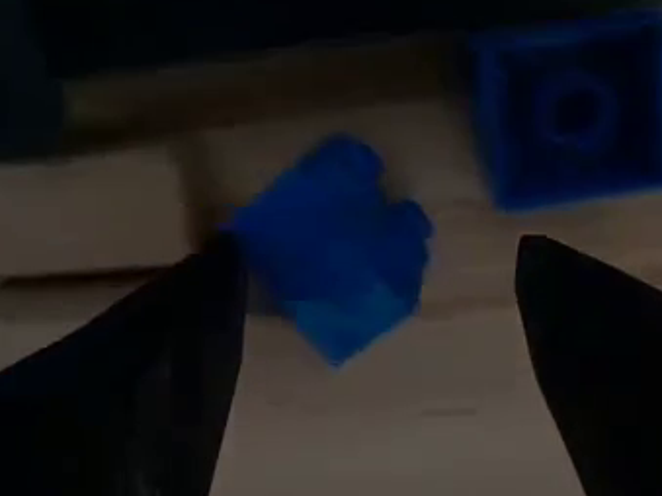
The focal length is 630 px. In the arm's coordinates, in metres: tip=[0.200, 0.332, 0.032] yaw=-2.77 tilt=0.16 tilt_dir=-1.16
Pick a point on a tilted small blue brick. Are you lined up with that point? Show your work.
Tilted small blue brick: pixel (332, 248)
Spot straight below the gripper: (390, 268)
Offset right in the picture ≈ -0.009 m
Offset up in the picture ≈ 0.004 m
Picture right, in the arm's axes = (cos(yaw), sin(yaw)) = (cos(-2.77), sin(-2.77)) = (-0.932, -0.363)
Picture up, in the arm's axes = (-sin(yaw), cos(yaw)) = (0.363, -0.932)
Move = offset right × picture right + offset up × picture up = -0.009 × (-0.932, -0.363) + 0.004 × (0.363, -0.932) = (0.010, 0.000) m
Goal = tip + move = (0.200, 0.332) + (0.010, 0.000) = (0.210, 0.332) m
Length of the move = √(0.010² + 0.000²) = 0.010 m
Lined up (within 0.02 m)? 0.010 < 0.02, so yes
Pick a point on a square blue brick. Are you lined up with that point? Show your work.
Square blue brick: pixel (573, 110)
Spot straight below the gripper: (390, 268)
Offset right in the picture ≈ 0.033 m
Offset up in the picture ≈ 0.026 m
Picture right, in the arm's axes = (cos(yaw), sin(yaw)) = (cos(-2.77), sin(-2.77)) = (-0.932, -0.363)
Picture up, in the arm's axes = (-sin(yaw), cos(yaw)) = (0.363, -0.932)
Move = offset right × picture right + offset up × picture up = 0.033 × (-0.932, -0.363) + 0.026 × (0.363, -0.932) = (-0.021, -0.036) m
Goal = tip + move = (0.200, 0.332) + (-0.021, -0.036) = (0.179, 0.296) m
Length of the move = √((-0.021)² + (-0.036)²) = 0.042 m
Lined up (within 0.02 m)? 0.042 ≥ 0.02, so no
